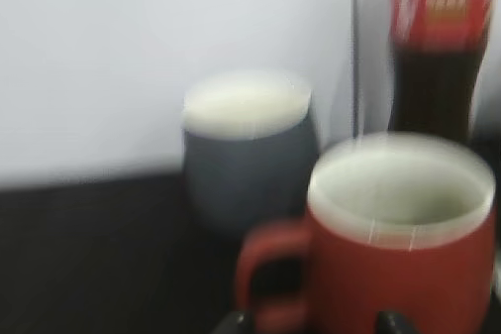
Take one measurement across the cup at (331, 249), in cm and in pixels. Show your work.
True span ≈ 10.6 cm
Opposite edges: (243, 249), (493, 249)
Span in the image = 493 - 243 = 250 px
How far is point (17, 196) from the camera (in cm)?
37.7
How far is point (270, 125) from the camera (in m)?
0.277
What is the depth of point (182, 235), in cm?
32.2
